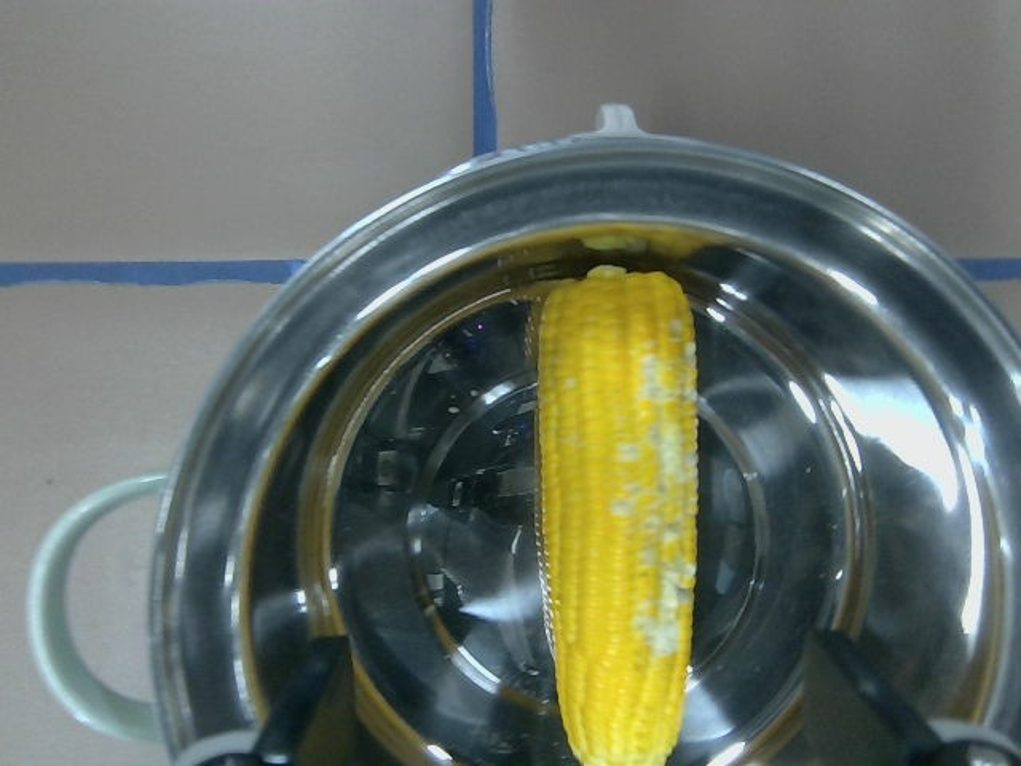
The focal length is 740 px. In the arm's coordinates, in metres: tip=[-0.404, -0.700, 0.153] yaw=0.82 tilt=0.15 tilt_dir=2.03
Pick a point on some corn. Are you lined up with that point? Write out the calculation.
Corn: at (618, 461)
Where the gripper would land: (547, 583)
Offset right in the picture ≈ 0.020 m
Offset up in the picture ≈ 0.037 m
Picture right, in the arm's axes = (cos(yaw), sin(yaw)) = (cos(0.82), sin(0.82)) = (0.682, 0.731)
Picture up, in the arm's axes = (-sin(yaw), cos(yaw)) = (-0.731, 0.682)
Move = offset right * picture right + offset up * picture up = 0.020 * (0.682, 0.731) + 0.037 * (-0.731, 0.682) = (-0.013, 0.040) m
New position = tip + move = (-0.404, -0.700) + (-0.013, 0.040) = (-0.417, -0.660) m
Length of the move = sqrt((-0.013)^2 + 0.040^2) = 0.042 m
Lined up (within 0.02 m)? 0.042 >= 0.02, so no
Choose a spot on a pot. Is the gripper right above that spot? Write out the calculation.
Pot: at (348, 495)
Where the gripper would land: (547, 583)
Offset right in the picture ≈ -0.063 m
Offset up in the picture ≈ 0.025 m
Picture right, in the arm's axes = (cos(yaw), sin(yaw)) = (cos(0.82), sin(0.82)) = (0.682, 0.731)
Picture up, in the arm's axes = (-sin(yaw), cos(yaw)) = (-0.731, 0.682)
Move = offset right * picture right + offset up * picture up = -0.063 * (0.682, 0.731) + 0.025 * (-0.731, 0.682) = (-0.061, -0.029) m
New position = tip + move = (-0.404, -0.700) + (-0.061, -0.029) = (-0.465, -0.729) m
Length of the move = sqrt((-0.061)^2 + (-0.029)^2) = 0.068 m
Lined up (within 0.02 m)? 0.068 >= 0.02, so no
